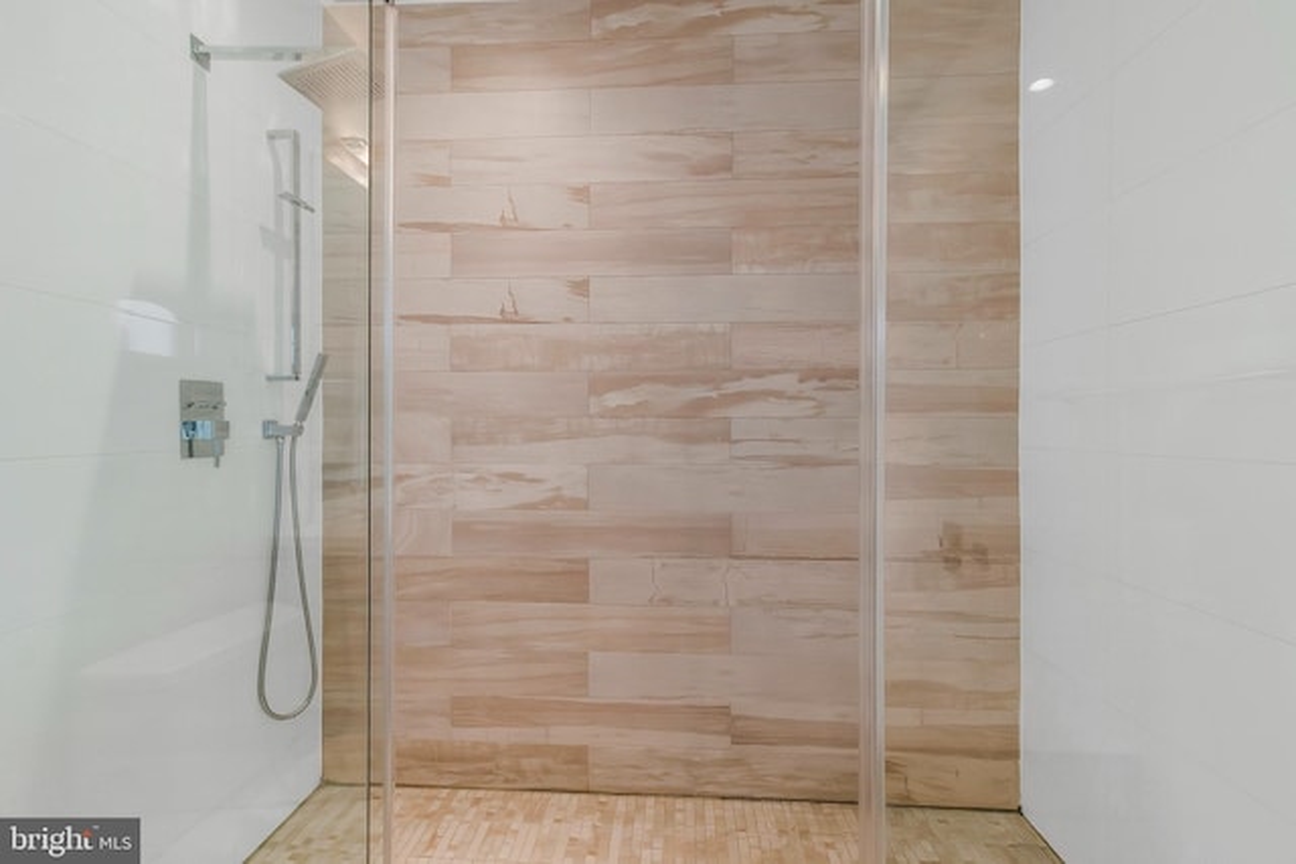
* **distance from camera to the spot at column 351, row 440:** 9.0 ft.
* **the chrome shower arm z-depth:** 8.0 ft.
* **the flexible shower hose distance from lens:** 8.6 ft.
* **camera depth of the chrome shower control:** 7.7 ft.
